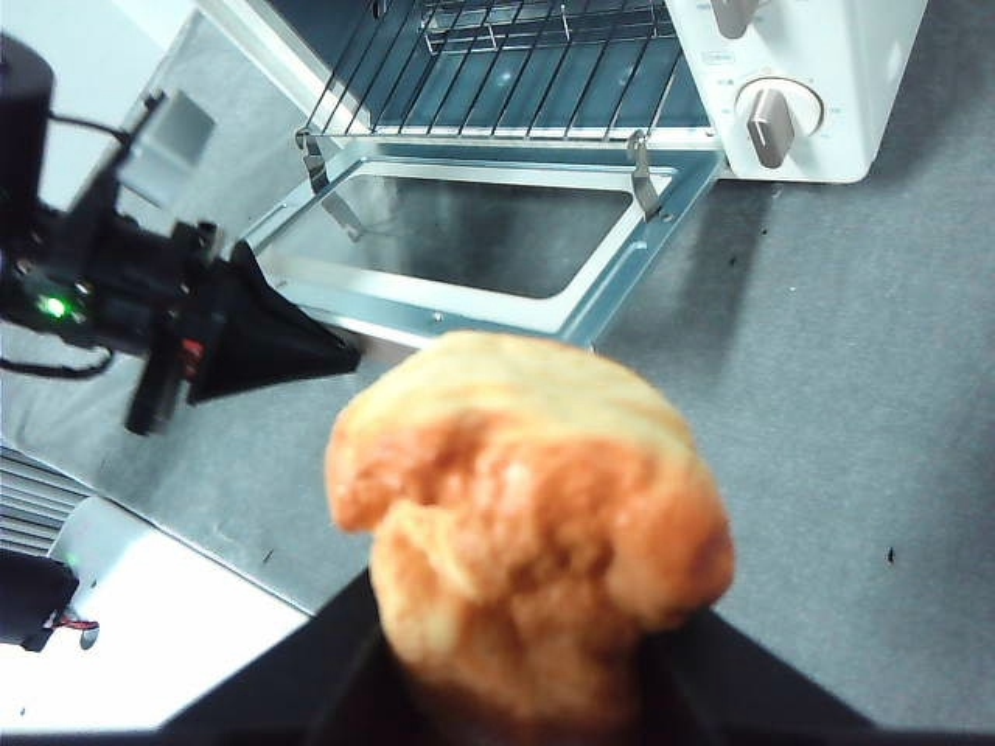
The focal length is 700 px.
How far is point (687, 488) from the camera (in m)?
0.076
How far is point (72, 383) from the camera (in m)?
0.637
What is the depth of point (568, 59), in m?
0.471
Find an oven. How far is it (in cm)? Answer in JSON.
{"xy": [622, 94], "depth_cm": 43.5}
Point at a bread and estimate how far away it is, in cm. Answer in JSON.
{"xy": [529, 521], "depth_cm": 7.2}
